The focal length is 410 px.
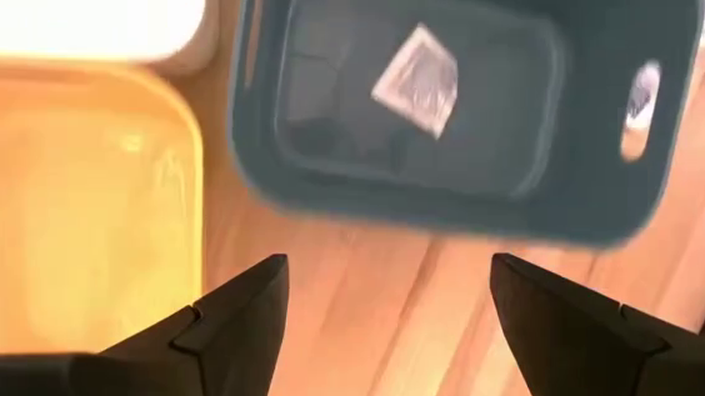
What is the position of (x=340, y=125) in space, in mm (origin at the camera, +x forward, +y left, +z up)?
(234, 7, 42)

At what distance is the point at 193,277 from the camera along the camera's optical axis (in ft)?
0.723

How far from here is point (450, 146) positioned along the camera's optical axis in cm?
24.7

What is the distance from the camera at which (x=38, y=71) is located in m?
0.162

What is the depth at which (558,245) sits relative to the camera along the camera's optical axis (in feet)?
0.602

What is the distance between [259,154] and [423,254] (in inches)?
4.58

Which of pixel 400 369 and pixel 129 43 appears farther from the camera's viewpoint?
pixel 400 369

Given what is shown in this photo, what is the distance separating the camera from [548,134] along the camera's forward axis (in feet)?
0.834

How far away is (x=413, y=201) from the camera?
23.5 cm

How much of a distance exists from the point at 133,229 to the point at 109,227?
0.012 m

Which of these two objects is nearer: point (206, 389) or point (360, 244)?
point (206, 389)

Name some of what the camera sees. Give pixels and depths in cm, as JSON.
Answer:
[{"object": "yellow tray", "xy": [73, 205], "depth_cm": 21.4}]

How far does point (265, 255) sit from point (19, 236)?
0.425 feet

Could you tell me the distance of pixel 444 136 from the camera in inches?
9.65

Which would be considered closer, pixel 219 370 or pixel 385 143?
pixel 219 370

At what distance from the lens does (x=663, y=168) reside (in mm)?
183

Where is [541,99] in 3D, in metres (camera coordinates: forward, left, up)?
(0.252, -0.119, 0.062)

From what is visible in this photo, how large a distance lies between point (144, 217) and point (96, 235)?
27 mm
